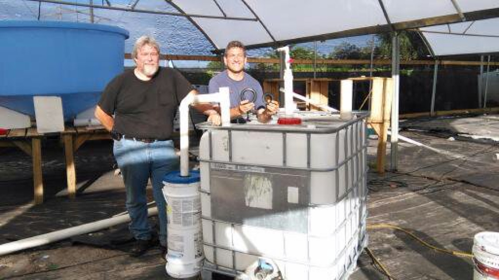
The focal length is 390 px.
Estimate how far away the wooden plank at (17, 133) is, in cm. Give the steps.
Edge pixels: (7, 134), (26, 133)
Real size ≈ 19.3 cm
Apparent size = sqrt((26 - 7)^2 + (134 - 133)^2) = 19 px
Depth = focal length * real size / apparent size = 390 * 19.3 / 19 = 396.2 cm
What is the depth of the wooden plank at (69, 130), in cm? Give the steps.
Edge pixels: (61, 132), (75, 132)
Real size ≈ 15.7 cm
Apparent size = 75 - 61 = 14 px
Depth = focal length * real size / apparent size = 390 * 15.7 / 14 = 437.4 cm
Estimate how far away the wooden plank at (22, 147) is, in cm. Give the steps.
Edge pixels: (12, 141), (32, 154)
Real size ≈ 25.7 cm
Apparent size = sqrt((32 - 12)^2 + (154 - 141)^2) = 24 px
Depth = focal length * real size / apparent size = 390 * 25.7 / 24 = 417.6 cm
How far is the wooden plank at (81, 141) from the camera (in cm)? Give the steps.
Edge pixels: (73, 150), (90, 134)
Real size ≈ 25.2 cm
Apparent size = sqrt((90 - 73)^2 + (150 - 134)^2) = 23 px
Depth = focal length * real size / apparent size = 390 * 25.2 / 23 = 427.3 cm
